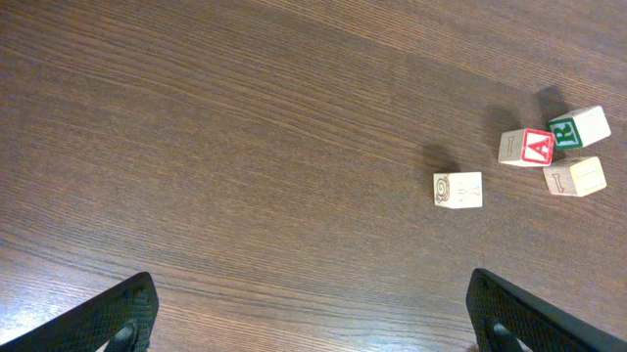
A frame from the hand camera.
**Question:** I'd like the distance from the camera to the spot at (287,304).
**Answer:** ~0.288 meters

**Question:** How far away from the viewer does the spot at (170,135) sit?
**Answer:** ~0.275 meters

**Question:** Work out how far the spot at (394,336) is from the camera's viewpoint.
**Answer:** ~0.300 meters

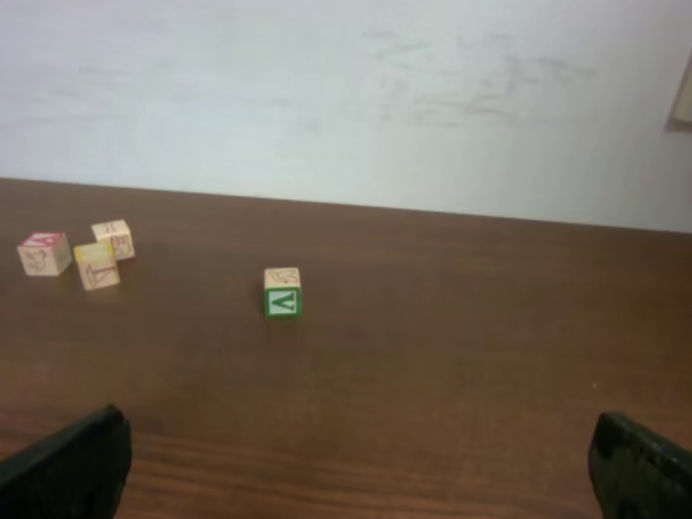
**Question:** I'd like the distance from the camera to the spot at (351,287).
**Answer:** ~0.457 meters

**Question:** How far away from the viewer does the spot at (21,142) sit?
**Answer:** ~0.624 meters

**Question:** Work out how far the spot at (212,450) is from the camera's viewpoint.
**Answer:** ~0.293 meters

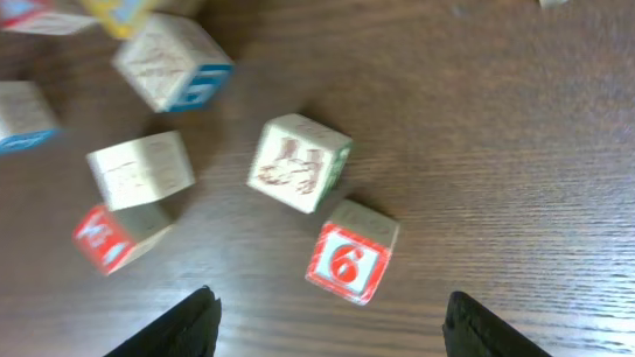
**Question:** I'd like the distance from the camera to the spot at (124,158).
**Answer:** ~0.181 meters

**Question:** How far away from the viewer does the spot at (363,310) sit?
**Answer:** ~0.198 meters

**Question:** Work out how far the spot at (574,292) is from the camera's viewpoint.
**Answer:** ~0.162 meters

